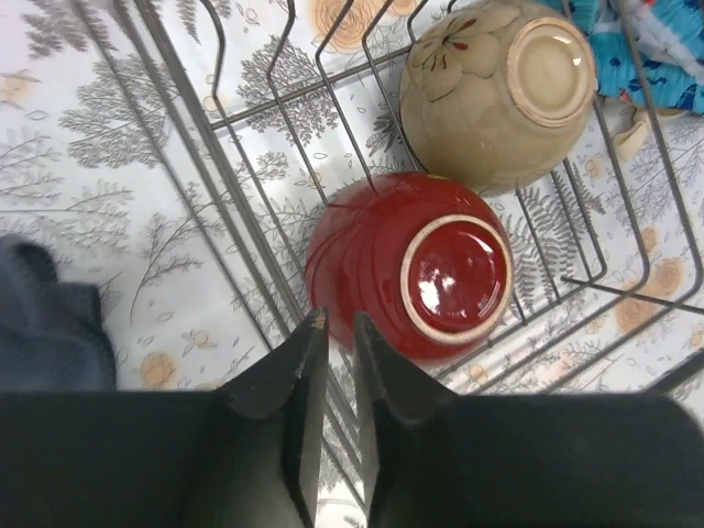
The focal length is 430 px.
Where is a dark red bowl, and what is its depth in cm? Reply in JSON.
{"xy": [409, 250], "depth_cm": 18.9}
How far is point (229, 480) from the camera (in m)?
0.041
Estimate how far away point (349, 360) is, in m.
0.279
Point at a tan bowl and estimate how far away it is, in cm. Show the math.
Position in the image: (499, 77)
Edges: (406, 63), (585, 123)
Apparent size = √((585 - 406)² + (123 - 63)²) = 189 px
Physical size ≈ 9.9 cm
Distance from the camera = focal length · physical size / apparent size = 430 · 9.9 / 189 = 22.5 cm
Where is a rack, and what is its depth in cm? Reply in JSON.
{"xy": [573, 279], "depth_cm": 32.7}
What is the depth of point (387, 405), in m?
0.069
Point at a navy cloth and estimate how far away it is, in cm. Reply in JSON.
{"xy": [55, 343], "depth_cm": 21.6}
